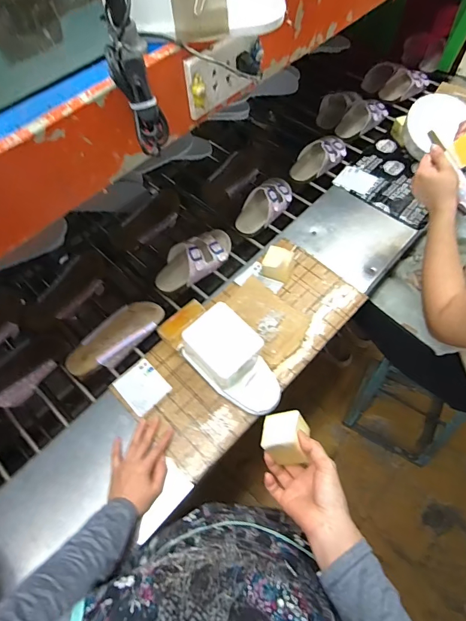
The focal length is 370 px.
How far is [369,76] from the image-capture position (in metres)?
1.24

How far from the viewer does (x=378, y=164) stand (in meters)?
0.99

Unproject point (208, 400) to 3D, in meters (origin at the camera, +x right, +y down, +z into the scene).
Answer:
(-0.046, 0.166, 0.680)

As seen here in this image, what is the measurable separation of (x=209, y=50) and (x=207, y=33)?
32mm

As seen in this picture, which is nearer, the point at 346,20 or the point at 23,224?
the point at 23,224

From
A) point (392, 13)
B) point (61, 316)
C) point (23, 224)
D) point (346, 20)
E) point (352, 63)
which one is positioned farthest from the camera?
point (352, 63)

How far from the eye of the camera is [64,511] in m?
0.62

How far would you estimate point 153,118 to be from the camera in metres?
0.38

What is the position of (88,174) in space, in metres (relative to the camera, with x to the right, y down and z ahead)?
(-0.162, -0.154, 0.416)

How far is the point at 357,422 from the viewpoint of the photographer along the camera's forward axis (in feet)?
4.68

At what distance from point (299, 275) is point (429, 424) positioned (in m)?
0.99

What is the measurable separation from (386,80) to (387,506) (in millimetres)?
1452

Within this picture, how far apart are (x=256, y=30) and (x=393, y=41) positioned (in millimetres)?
1217

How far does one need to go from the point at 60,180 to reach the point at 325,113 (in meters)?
1.02

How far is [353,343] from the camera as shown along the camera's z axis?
62.31 inches

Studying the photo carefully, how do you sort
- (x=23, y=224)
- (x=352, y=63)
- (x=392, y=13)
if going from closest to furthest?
(x=23, y=224), (x=392, y=13), (x=352, y=63)

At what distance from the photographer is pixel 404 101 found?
1.18 m

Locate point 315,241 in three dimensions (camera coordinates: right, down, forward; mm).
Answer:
(196, -164, 873)

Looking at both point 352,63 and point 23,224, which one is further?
point 352,63

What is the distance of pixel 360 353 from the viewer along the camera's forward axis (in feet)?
5.08

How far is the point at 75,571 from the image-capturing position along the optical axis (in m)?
0.44

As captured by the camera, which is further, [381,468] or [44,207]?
[381,468]

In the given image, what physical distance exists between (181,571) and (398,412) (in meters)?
1.34
